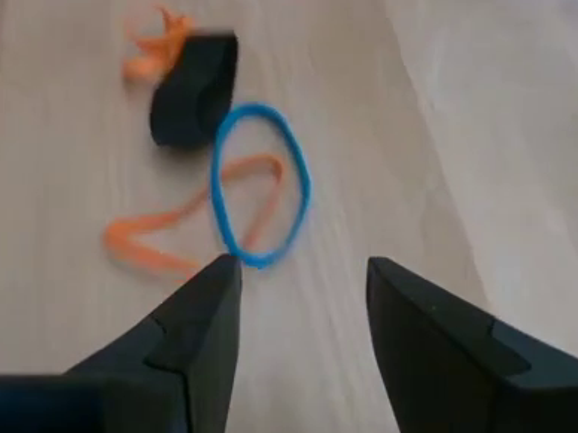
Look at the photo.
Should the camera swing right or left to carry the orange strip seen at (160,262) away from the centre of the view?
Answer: right
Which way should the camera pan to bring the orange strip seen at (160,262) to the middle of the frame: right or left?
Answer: left
